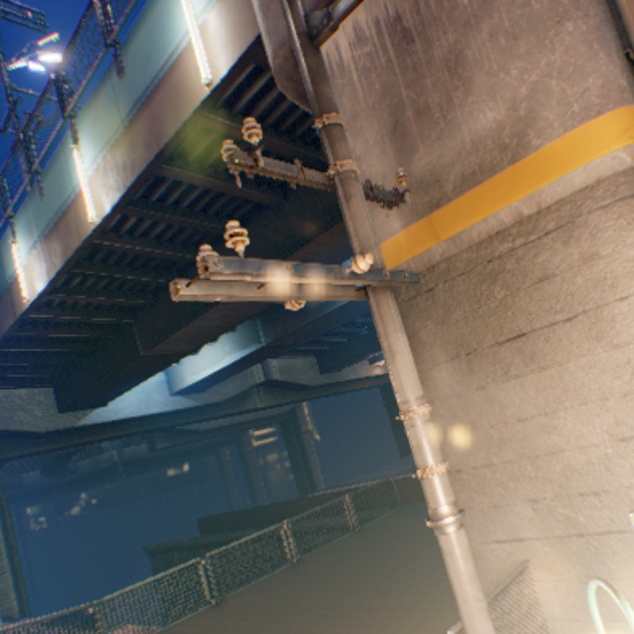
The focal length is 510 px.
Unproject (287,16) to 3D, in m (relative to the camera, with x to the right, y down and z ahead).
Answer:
(-0.19, -2.32, 4.37)

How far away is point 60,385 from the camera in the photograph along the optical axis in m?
24.8

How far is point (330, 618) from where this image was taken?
27.6ft

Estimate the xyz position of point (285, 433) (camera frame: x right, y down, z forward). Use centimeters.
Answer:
(-308, 1259, 5461)

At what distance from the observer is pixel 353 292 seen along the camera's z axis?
3848 millimetres

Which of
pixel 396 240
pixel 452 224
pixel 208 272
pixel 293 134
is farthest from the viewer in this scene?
pixel 293 134

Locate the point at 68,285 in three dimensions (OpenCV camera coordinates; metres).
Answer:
(-7.23, -0.81, 16.58)

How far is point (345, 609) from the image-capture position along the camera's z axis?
8670 mm

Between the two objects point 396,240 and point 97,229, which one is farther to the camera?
point 97,229

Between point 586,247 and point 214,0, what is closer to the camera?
point 586,247

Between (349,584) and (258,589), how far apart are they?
305cm

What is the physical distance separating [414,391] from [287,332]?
60.1ft

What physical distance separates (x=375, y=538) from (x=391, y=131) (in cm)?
1127

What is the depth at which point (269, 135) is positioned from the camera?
11.2 meters

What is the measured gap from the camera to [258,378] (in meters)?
32.9

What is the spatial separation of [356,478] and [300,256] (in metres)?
23.2

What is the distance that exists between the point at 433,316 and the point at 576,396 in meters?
1.72

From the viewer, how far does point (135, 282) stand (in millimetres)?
16262

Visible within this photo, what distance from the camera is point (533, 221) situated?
4693 mm

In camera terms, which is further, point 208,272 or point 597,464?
point 597,464

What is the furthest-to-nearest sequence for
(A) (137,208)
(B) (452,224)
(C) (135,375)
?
(C) (135,375) > (A) (137,208) > (B) (452,224)

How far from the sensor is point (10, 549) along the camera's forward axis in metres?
23.0

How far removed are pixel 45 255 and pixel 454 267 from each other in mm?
13257
